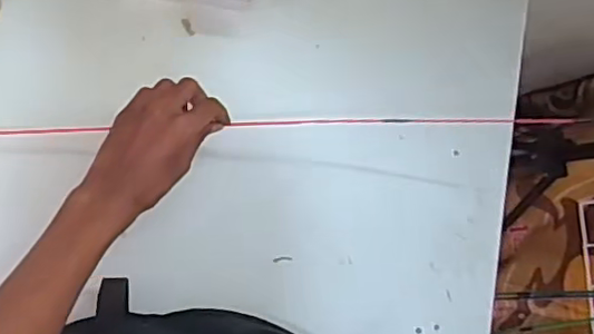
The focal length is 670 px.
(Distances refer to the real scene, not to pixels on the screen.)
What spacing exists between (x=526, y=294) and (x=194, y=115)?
0.86 m

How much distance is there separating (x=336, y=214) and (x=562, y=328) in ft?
2.10

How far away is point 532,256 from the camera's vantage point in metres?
1.27

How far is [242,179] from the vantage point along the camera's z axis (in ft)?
2.29

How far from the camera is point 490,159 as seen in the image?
76.4cm

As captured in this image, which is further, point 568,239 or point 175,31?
point 568,239

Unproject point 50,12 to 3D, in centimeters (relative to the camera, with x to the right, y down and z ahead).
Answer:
(-26.5, -16.7, 68.4)

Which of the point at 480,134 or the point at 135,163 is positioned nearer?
the point at 135,163

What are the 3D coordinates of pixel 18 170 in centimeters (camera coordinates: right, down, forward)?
(-28.7, 0.5, 65.6)

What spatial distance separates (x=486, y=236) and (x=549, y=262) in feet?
1.77

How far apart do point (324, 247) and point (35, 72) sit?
0.36 meters

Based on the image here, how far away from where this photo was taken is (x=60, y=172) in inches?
26.00

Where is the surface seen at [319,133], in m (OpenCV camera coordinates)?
(0.021, -0.036, 0.706)

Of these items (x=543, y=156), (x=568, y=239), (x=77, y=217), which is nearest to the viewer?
(x=77, y=217)

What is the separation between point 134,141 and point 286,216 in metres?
0.22

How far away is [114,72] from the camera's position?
700 millimetres

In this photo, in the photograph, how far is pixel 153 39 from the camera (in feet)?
2.29

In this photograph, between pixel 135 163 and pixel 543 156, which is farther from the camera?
pixel 543 156

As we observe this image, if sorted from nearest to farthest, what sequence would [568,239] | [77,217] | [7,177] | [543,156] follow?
[77,217] < [7,177] < [543,156] < [568,239]

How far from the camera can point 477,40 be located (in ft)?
2.58

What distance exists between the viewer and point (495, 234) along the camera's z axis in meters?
0.75

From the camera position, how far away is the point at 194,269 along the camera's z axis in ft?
2.27

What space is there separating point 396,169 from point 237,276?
0.20m
